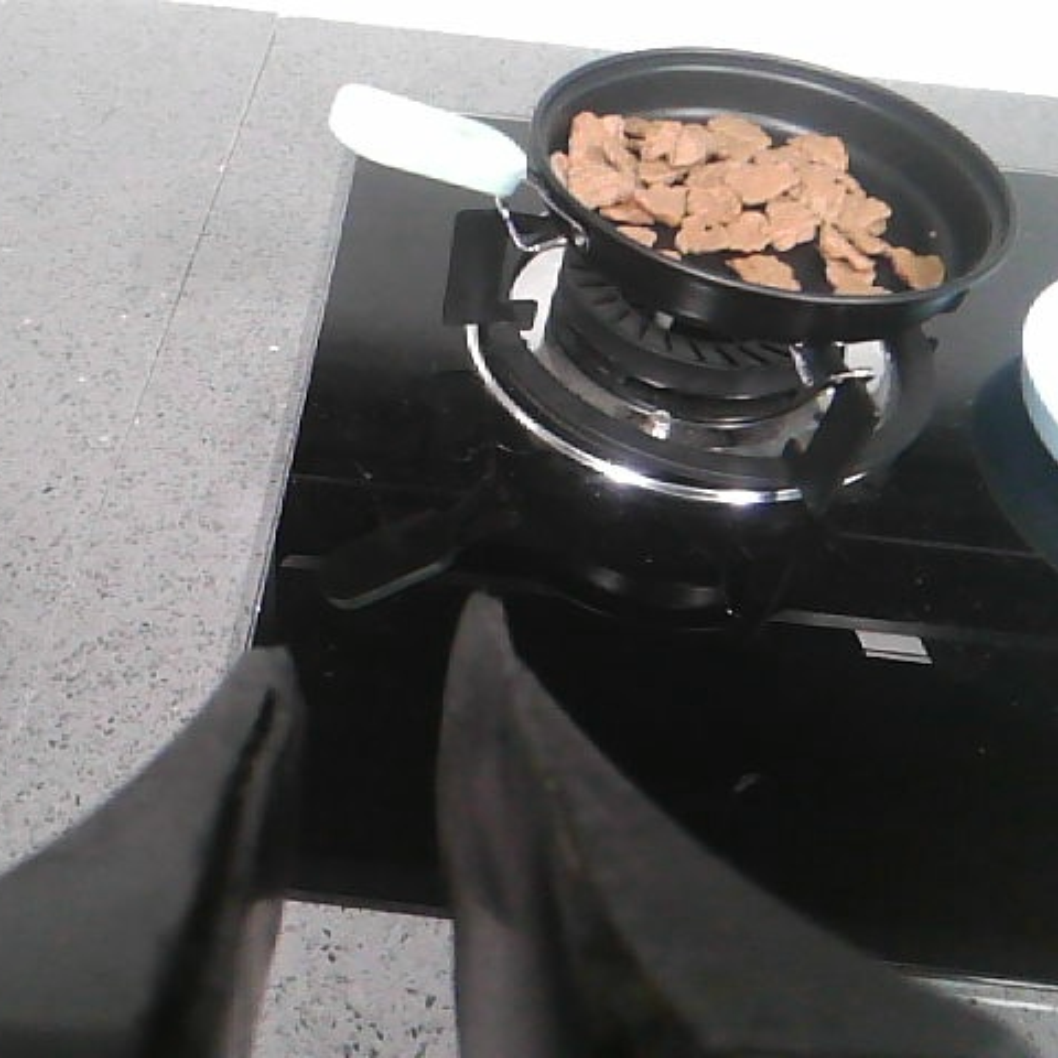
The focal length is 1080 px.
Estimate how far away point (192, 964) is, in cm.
6.6
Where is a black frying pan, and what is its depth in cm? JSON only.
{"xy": [946, 192], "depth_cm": 39.5}
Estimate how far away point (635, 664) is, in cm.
33.2
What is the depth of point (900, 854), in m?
0.296
